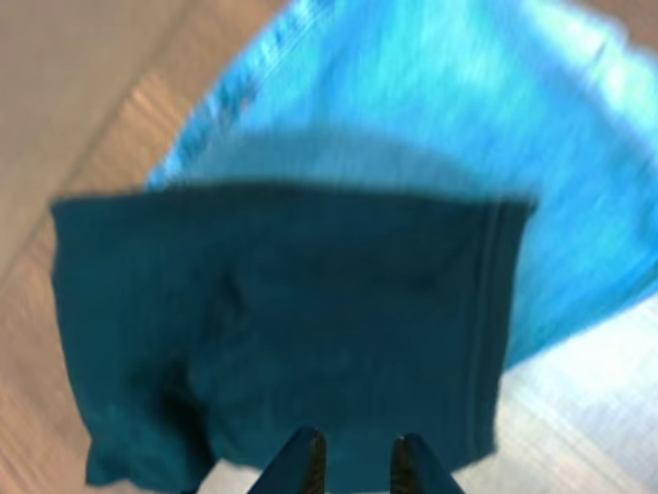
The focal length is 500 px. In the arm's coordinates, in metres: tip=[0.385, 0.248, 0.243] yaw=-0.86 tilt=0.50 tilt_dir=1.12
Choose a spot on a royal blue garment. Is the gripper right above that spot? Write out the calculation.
Royal blue garment: at (501, 83)
Going straight down, the gripper lands at: (425, 345)
Offset right in the picture ≈ 0.036 m
Offset up in the picture ≈ 0.140 m
Picture right, in the arm's axes = (cos(yaw), sin(yaw)) = (cos(-0.86), sin(-0.86)) = (0.652, -0.758)
Picture up, in the arm's axes = (-sin(yaw), cos(yaw)) = (0.758, 0.652)
Move = offset right × picture right + offset up × picture up = 0.036 × (0.652, -0.758) + 0.140 × (0.758, 0.652) = (0.130, 0.064) m
New position = tip + move = (0.385, 0.248) + (0.130, 0.064) = (0.515, 0.312) m
Length of the move = √(0.130² + 0.064²) = 0.145 m
Lined up (within 0.02 m)? 0.145 ≥ 0.02, so no
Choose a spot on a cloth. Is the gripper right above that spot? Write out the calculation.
Cloth: at (279, 306)
Going straight down, the gripper lands at: (425, 345)
Offset right in the picture ≈ -0.068 m
Offset up in the picture ≈ 0.019 m
Picture right, in the arm's axes = (cos(yaw), sin(yaw)) = (cos(-0.86), sin(-0.86)) = (0.652, -0.758)
Picture up, in the arm's axes = (-sin(yaw), cos(yaw)) = (0.758, 0.652)
Move = offset right × picture right + offset up × picture up = -0.068 × (0.652, -0.758) + 0.019 × (0.758, 0.652) = (-0.030, 0.064) m
New position = tip + move = (0.385, 0.248) + (-0.030, 0.064) = (0.355, 0.312) m
Length of the move = √((-0.030)² + 0.064²) = 0.071 m
Lined up (within 0.02 m)? 0.071 ≥ 0.02, so no
